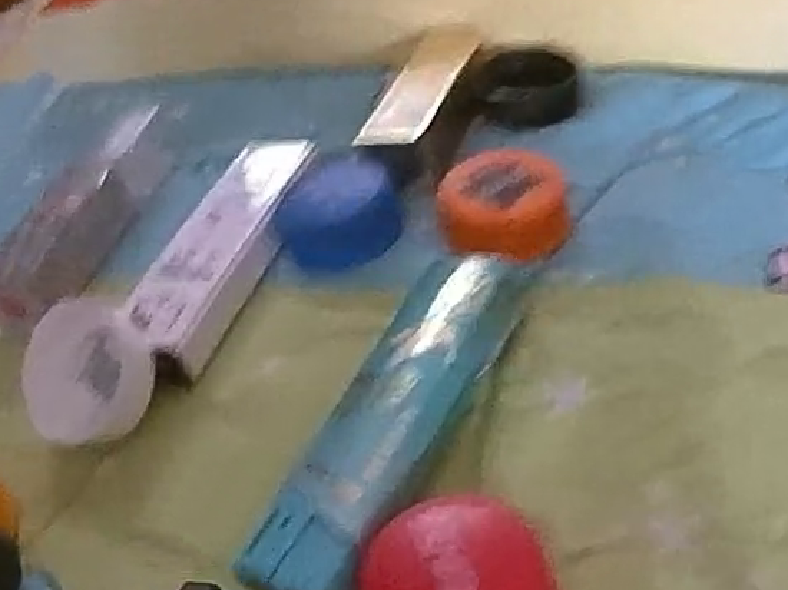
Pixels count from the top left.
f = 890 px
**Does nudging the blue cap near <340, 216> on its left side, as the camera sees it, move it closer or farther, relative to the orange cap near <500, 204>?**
Closer.

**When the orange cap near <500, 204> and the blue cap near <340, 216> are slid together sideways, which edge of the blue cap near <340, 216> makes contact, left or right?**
Right.

